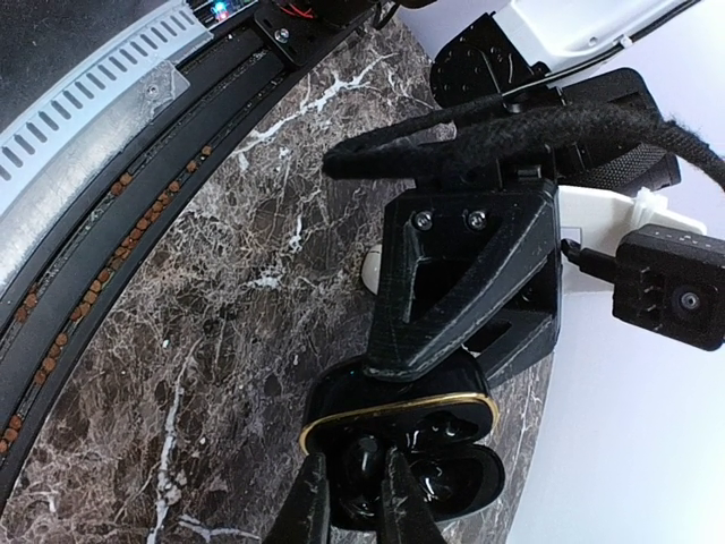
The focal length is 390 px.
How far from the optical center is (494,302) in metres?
0.110

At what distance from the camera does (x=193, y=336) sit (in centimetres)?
24.1

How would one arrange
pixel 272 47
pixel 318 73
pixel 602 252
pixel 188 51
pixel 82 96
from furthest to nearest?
pixel 318 73
pixel 272 47
pixel 188 51
pixel 82 96
pixel 602 252

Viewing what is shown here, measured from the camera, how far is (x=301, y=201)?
1.039 ft

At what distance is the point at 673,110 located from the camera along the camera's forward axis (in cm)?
42.8

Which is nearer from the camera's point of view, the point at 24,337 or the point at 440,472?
the point at 440,472

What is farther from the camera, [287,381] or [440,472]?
[287,381]

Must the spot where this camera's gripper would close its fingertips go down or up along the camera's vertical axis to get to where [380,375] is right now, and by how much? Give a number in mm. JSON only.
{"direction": "up", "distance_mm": 25}

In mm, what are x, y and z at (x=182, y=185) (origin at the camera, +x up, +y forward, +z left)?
(60, 246, 116)

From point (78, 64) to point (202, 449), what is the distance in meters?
0.275

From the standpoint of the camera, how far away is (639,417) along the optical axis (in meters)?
0.548

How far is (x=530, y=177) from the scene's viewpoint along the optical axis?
0.136 m

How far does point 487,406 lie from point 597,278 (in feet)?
0.267

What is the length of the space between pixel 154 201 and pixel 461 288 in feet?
0.686

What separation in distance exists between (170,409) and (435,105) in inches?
18.76

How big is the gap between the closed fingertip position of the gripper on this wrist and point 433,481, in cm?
2.2

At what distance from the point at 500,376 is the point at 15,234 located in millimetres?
253

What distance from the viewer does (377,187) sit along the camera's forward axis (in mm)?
386

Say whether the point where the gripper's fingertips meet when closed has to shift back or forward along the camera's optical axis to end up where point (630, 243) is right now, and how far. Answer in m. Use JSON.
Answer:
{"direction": "forward", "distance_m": 0.018}

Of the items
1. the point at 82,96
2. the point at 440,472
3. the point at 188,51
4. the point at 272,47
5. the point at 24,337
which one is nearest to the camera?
the point at 440,472

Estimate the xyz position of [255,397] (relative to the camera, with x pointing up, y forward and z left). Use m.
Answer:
(-0.090, 0.267, 0.070)

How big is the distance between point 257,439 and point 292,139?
9.54 inches

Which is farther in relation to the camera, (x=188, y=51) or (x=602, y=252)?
(x=188, y=51)

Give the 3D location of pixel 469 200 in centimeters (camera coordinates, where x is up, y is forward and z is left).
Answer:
(2.6, 13.5, -4.3)

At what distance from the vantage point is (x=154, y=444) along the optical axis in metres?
0.210

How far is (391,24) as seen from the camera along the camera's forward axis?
1.470ft

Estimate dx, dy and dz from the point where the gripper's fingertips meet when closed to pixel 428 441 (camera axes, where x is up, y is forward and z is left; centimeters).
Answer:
(0.7, 0.3, -2.0)
